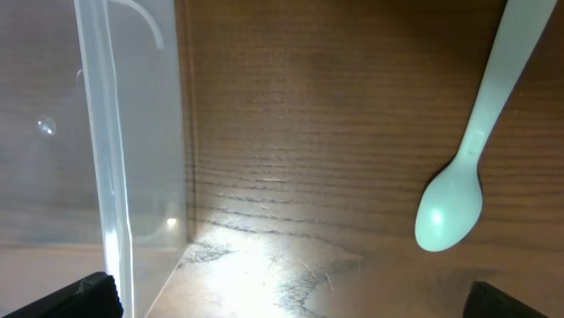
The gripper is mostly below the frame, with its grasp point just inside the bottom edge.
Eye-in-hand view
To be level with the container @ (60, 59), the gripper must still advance 5.7 inches.
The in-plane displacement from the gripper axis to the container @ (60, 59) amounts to 5.2 inches to the left and 1.8 inches up.
